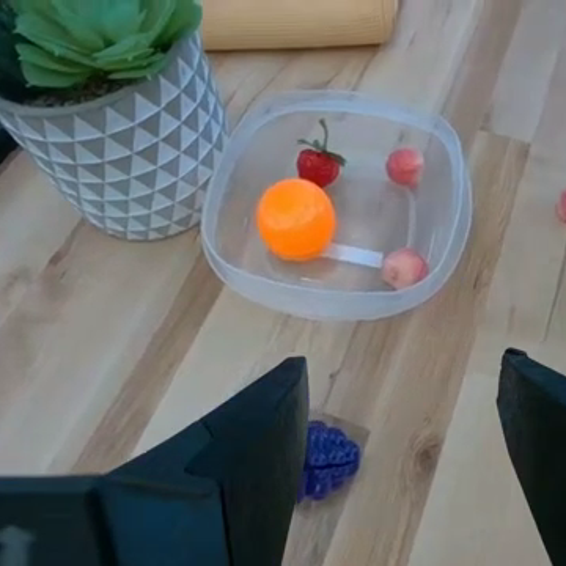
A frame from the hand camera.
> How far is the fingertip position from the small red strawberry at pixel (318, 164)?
Approximately 11.1 inches.
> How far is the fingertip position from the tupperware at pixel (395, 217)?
Approximately 11.1 inches.
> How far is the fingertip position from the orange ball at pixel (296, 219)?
Approximately 9.1 inches.
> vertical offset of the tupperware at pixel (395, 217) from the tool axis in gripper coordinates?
Down by 1.0 inches.
